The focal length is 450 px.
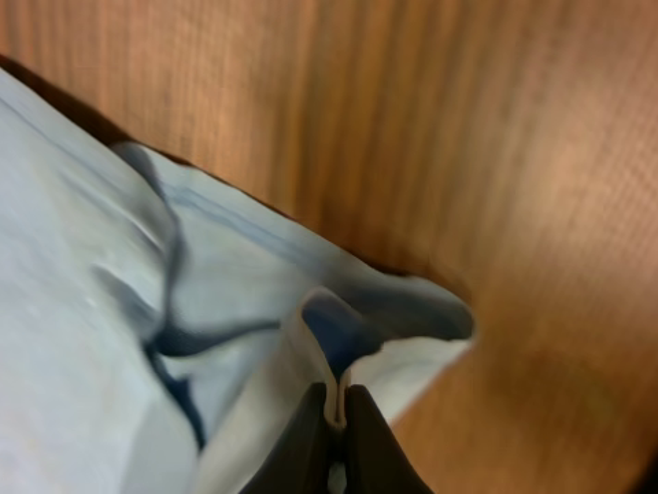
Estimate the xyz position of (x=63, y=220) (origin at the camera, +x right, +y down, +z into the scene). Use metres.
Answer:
(-0.098, -0.010, 0.165)

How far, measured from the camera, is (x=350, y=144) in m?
0.16

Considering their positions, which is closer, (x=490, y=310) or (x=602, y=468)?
(x=490, y=310)

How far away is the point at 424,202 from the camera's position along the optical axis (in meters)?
0.16

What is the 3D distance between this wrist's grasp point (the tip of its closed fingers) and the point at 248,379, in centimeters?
10.4

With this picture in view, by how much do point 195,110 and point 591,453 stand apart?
236mm

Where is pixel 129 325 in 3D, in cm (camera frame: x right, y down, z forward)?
(-8.1, 3.2, 18.2)

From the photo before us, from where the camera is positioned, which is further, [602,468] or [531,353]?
[602,468]

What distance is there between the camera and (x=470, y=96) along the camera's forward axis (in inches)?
5.81

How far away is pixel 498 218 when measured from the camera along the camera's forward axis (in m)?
0.17

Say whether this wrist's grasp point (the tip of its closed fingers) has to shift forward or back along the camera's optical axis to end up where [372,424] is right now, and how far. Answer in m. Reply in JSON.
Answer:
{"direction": "back", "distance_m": 0.022}

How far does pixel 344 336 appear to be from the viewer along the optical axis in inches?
6.93

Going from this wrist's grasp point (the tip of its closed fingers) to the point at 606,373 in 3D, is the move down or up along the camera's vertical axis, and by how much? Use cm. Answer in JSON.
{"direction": "down", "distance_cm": 2.2}

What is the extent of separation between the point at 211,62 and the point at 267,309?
0.09m

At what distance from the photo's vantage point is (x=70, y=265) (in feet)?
0.56

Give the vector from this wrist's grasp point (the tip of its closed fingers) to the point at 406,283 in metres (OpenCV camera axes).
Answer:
(0.029, -0.020, 0.080)

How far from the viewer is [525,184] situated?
159 mm

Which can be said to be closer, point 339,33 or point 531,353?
point 339,33

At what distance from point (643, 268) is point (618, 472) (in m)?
0.10

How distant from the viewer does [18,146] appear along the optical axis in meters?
0.16

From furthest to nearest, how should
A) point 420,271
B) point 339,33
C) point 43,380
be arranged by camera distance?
point 43,380
point 420,271
point 339,33

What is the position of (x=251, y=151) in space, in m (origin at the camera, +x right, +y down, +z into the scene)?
(-0.027, -0.034, 0.158)

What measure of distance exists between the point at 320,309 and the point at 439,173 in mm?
68

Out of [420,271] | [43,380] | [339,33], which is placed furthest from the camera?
[43,380]

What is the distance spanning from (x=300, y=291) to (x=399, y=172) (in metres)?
0.06

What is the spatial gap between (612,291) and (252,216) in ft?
0.48

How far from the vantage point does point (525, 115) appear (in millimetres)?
150
